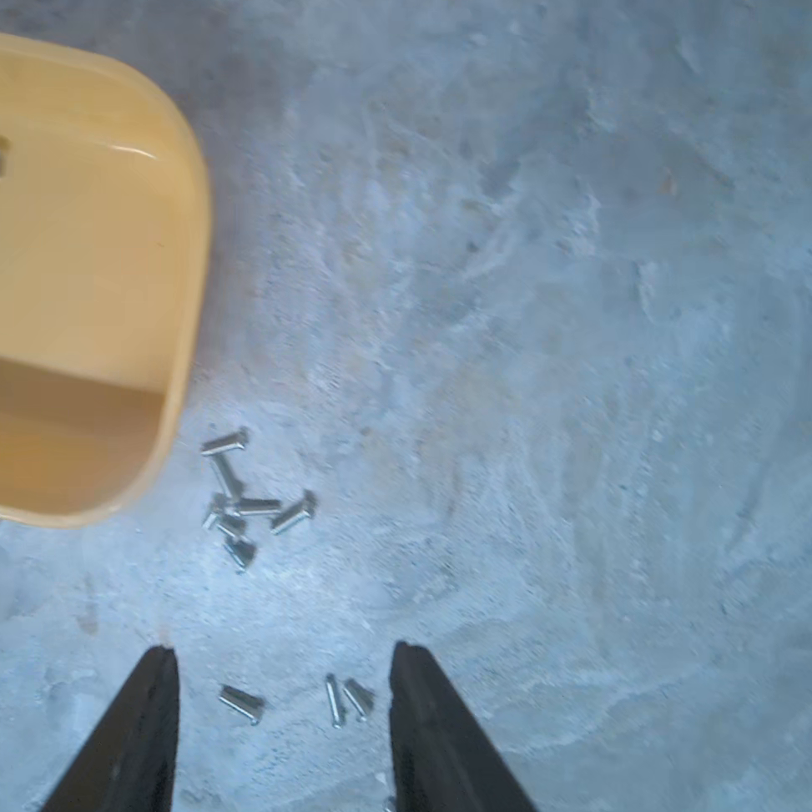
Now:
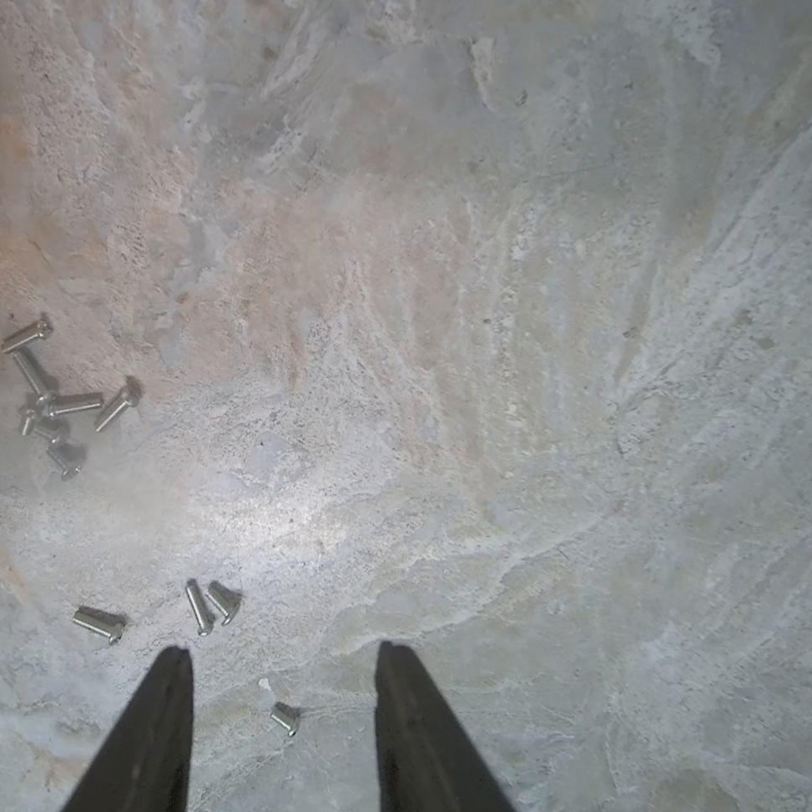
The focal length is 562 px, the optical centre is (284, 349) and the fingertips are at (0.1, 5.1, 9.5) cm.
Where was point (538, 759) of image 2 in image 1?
out of view
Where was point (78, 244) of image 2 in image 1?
[282, 373]
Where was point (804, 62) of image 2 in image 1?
out of view
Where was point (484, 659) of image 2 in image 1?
[583, 780]
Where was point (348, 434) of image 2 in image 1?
[491, 565]
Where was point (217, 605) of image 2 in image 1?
[352, 700]
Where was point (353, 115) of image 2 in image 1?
[534, 305]
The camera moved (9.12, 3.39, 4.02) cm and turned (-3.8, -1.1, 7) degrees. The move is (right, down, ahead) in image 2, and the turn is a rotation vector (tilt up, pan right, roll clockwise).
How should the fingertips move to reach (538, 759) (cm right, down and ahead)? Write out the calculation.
Match in image 1: out of view, so can't triangulate
Depth by eye ~ 26.6 cm
Right of the camera ~ 12.1 cm
Down from the camera ~ 18.1 cm
From the fingertips = (right, down, depth) - fingertips = (12.1, 18.1, 26.6) - (0.1, 5.1, 9.5) = (12.0, 13.0, 17.1) cm
Would closing now pinch that exact spot? no
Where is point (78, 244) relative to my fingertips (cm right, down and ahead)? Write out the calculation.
Match in image 1: (282, 373)
Lens distortion: small
Without the rotation = (282, 373) rotated by (3.8, 1.1, -7) degrees = (293, 335)
Parallax in x = 293 - 78 = 215 px
Pixels from centre = 293 - 284 = 9 px
Depth = (focal length * move right - pixels from centre * move ahead) / parallax = (562 * 9.12 - 9 * 4.02) / 215 = (5125.44 - 36.18) / 215 = 5089.26 / 215 = 23.7 cm
Right of the camera ~ -8.7 cm
Down from the camera ~ -4.2 cm
From the fingertips = (right, down, depth) - fingertips = (-8.7, -4.2, 23.7) - (0.1, 5.1, 9.5) = (-8.8, -9.3, 14.2) cm
Would closing now pinch that exact spot? no
